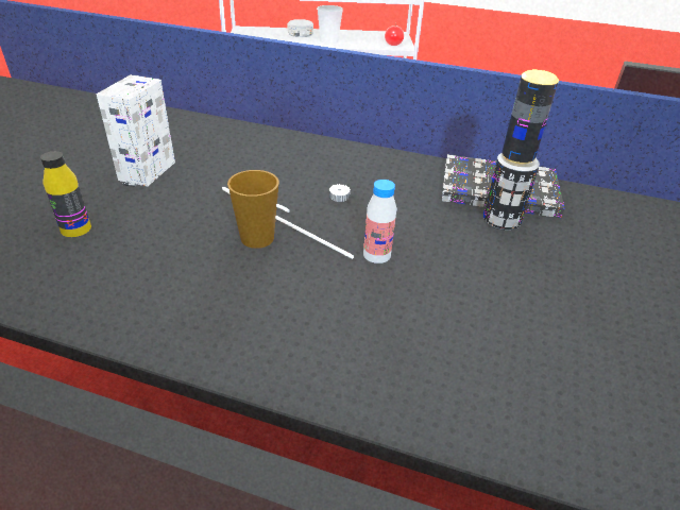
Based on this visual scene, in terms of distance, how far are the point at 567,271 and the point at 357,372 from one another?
15.52 inches

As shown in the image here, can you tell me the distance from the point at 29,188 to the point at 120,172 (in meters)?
0.161

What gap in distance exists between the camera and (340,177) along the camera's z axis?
1020 millimetres

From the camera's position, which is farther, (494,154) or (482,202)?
(494,154)

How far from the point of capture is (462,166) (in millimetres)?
1033

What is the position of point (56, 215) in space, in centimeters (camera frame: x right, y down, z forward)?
(-43.9, -6.2, 81.8)

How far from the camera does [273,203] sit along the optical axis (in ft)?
2.612

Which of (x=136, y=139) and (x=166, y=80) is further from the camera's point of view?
(x=166, y=80)

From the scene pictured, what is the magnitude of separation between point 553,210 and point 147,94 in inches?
29.06

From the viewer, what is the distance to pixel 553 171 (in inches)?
40.56

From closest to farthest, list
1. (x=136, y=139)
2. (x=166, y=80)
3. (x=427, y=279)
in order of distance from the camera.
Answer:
(x=427, y=279) → (x=136, y=139) → (x=166, y=80)

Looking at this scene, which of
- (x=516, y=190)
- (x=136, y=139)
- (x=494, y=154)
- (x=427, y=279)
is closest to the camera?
(x=427, y=279)

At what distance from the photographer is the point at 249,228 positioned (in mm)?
809

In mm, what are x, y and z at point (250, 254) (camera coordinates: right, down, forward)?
(-140, -1, 825)

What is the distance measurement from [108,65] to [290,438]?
1.063m

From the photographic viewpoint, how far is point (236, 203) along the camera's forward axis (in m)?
0.784

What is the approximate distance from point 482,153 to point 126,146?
75.2 centimetres

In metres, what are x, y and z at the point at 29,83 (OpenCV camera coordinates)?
(-0.782, -0.432, 1.326)

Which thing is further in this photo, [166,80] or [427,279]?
[166,80]

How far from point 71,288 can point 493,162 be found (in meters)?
0.786

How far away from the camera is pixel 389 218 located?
77.1 cm

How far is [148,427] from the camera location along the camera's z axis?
0.244m

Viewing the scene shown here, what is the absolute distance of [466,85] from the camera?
3.679 feet
